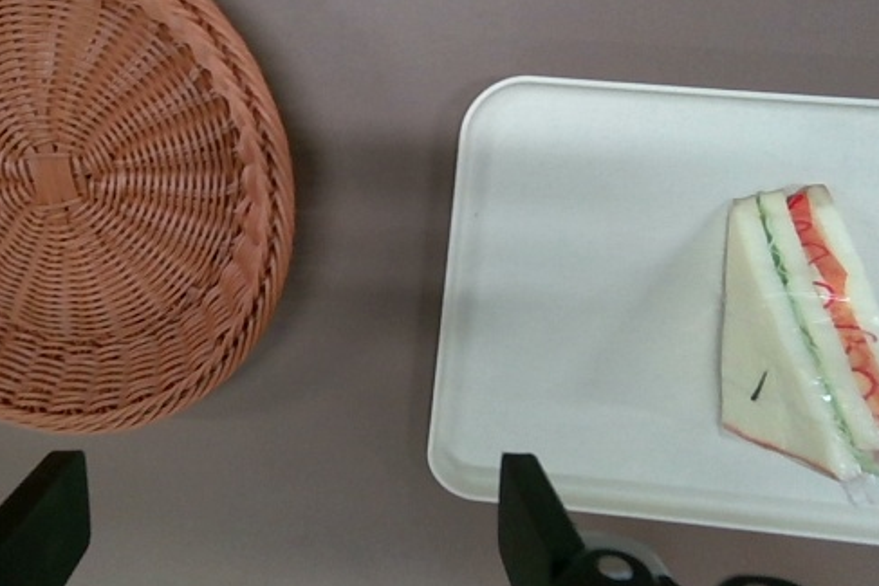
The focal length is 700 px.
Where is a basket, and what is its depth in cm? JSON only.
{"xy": [31, 141], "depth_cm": 40.4}
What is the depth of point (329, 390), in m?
0.45
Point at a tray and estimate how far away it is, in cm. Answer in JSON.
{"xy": [596, 186], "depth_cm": 39.0}
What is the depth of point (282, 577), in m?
0.50
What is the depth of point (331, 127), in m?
0.40
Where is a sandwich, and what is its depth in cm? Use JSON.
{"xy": [813, 381], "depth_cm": 32.9}
